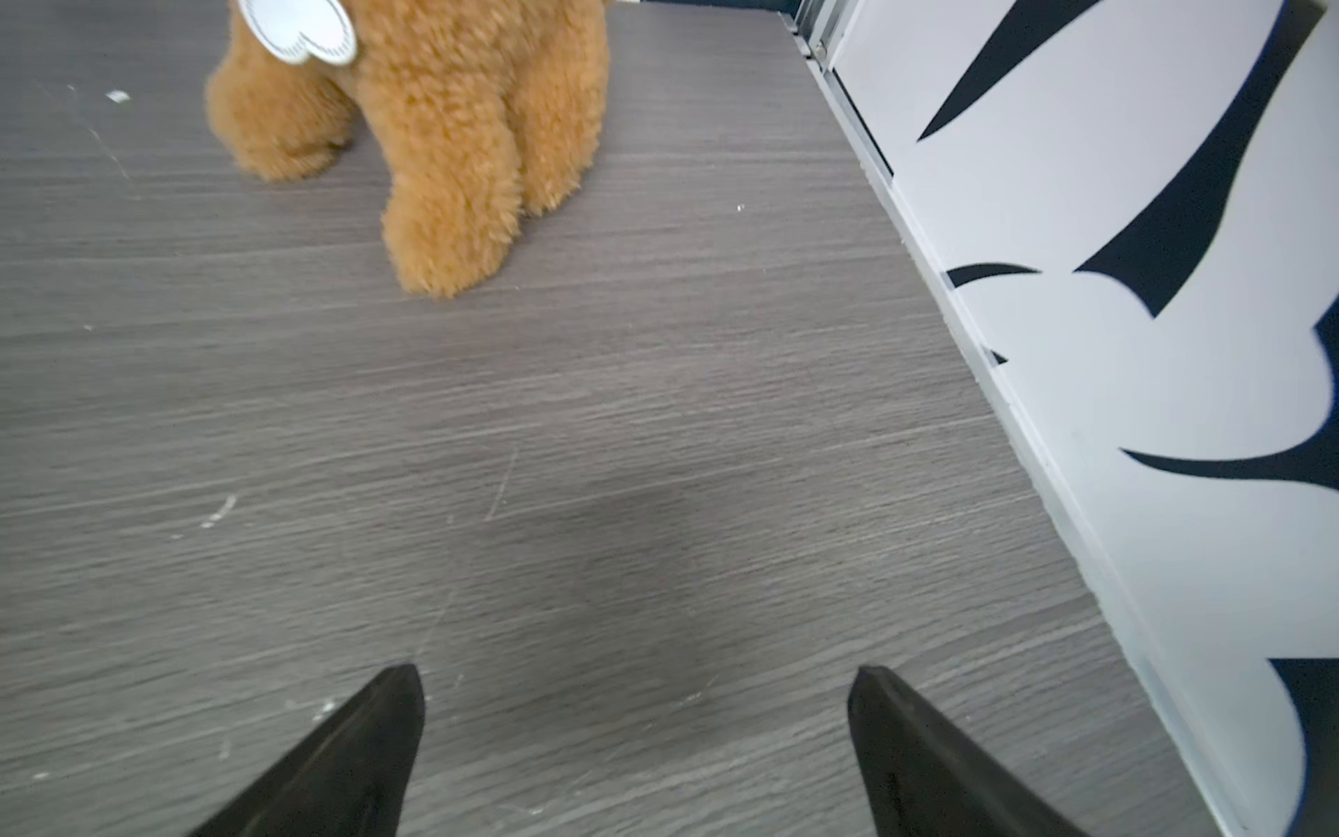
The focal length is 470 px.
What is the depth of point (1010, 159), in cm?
29.6
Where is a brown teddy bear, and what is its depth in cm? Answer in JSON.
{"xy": [476, 82], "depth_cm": 17.4}
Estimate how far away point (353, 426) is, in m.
0.18
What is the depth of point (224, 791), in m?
0.13
